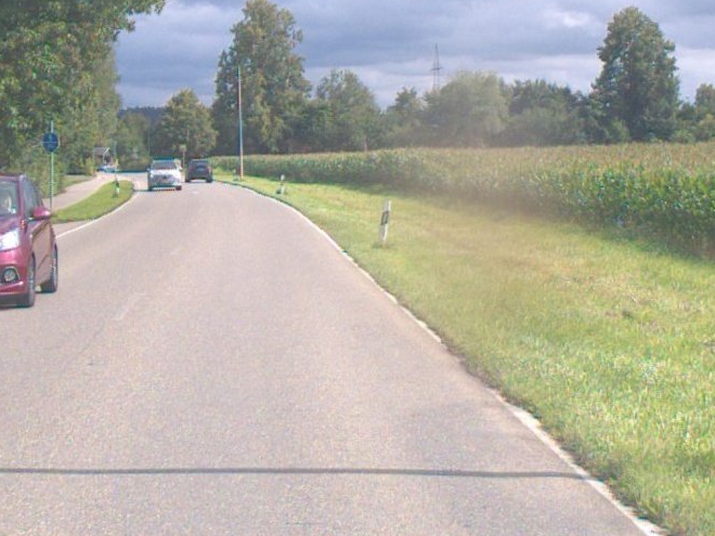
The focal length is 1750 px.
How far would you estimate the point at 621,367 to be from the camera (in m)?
13.5

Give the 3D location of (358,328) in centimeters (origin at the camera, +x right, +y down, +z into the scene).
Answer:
(1, 55, 1678)

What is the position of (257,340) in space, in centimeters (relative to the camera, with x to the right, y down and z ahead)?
(-89, 61, 1543)

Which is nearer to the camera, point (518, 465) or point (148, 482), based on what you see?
point (148, 482)

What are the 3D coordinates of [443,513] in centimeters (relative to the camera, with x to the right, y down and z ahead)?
(38, 102, 777)

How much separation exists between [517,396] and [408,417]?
1209mm

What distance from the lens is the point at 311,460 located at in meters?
9.11

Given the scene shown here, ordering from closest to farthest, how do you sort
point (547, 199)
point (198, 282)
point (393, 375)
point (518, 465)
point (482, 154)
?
1. point (518, 465)
2. point (393, 375)
3. point (198, 282)
4. point (547, 199)
5. point (482, 154)

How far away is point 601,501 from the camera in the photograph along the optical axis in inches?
325

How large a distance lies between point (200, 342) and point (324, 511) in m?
7.65

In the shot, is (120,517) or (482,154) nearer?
(120,517)

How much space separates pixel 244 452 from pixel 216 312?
358 inches

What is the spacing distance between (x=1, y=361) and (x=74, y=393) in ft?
7.96

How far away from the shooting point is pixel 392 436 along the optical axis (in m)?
10.0

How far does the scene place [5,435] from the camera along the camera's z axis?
9951mm

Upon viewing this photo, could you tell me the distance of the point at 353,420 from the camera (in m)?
10.7

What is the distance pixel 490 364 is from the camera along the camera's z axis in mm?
13614

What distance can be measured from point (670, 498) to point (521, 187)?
47.7 metres

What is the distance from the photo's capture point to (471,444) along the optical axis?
9.87 metres

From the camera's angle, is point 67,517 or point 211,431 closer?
point 67,517

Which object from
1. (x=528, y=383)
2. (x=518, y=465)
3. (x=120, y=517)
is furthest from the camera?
(x=528, y=383)

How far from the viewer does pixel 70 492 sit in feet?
27.3

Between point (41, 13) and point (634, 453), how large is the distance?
5275 cm
